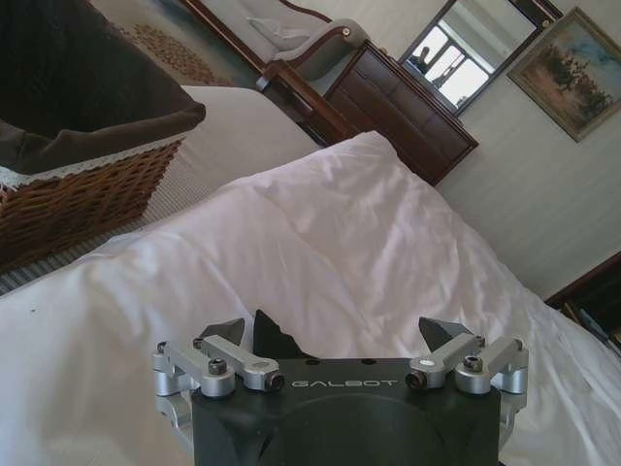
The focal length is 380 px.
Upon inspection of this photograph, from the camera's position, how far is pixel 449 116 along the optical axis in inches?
112.71

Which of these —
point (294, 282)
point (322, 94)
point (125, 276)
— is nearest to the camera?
point (125, 276)

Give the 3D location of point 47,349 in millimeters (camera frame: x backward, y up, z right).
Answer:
(-217, -64, -152)

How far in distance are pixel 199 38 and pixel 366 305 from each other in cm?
320.2

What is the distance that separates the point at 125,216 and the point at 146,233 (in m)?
0.253

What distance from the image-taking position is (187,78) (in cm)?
237.3

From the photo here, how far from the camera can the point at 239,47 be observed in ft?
9.321

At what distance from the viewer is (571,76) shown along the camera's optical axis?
9.642 ft

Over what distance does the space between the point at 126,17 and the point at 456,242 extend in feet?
8.040

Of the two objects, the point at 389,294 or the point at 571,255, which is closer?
the point at 389,294

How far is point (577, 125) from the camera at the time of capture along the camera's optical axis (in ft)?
9.950

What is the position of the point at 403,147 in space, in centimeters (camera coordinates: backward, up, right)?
(-302.0, 72.1, 71.6)

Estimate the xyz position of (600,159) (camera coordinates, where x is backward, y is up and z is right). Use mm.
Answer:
(-3071, 637, 2327)

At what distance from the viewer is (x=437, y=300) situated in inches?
29.95

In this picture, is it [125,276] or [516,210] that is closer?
[125,276]

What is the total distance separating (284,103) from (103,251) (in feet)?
10.322

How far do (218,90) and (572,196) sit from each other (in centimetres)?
316.4

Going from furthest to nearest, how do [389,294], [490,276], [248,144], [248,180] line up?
[490,276] → [248,144] → [389,294] → [248,180]

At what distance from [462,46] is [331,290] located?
322.4 centimetres

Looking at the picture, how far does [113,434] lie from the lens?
214 millimetres

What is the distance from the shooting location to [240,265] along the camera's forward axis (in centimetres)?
39.1

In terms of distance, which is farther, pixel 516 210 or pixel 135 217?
pixel 516 210

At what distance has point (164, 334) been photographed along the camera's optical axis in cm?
28.7
